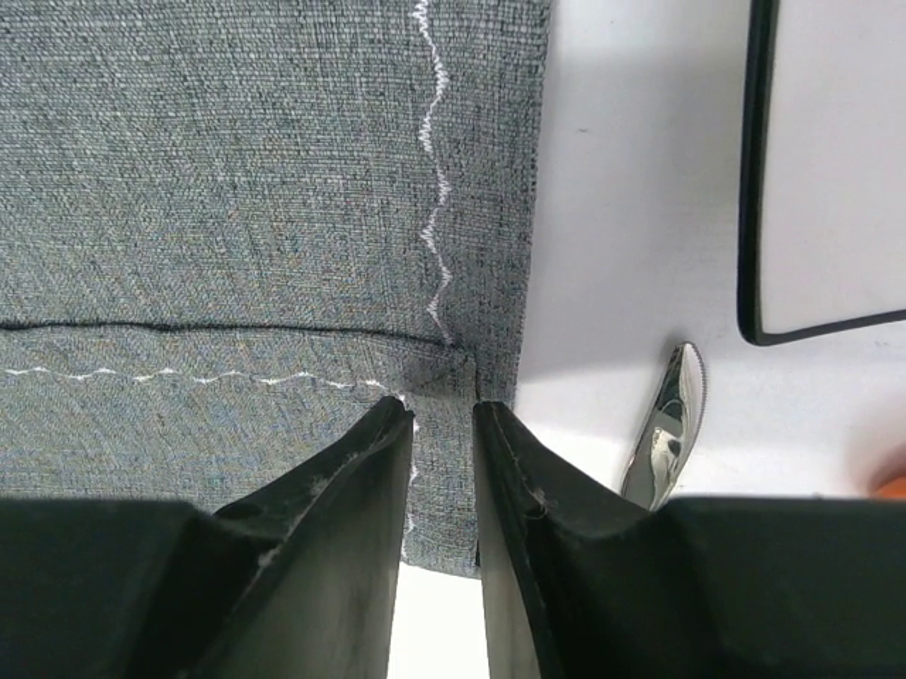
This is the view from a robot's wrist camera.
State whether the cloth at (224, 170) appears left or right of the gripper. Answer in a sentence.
The cloth at (224, 170) is positioned to the gripper's left.
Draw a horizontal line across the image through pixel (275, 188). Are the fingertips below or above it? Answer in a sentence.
The fingertips appear below pixel (275, 188) in the image.
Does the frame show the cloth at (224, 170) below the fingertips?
No.
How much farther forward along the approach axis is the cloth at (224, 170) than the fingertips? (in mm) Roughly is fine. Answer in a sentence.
Projected onto the approach axis, the distance from the fingertips to the cloth at (224, 170) comes to 24 mm.
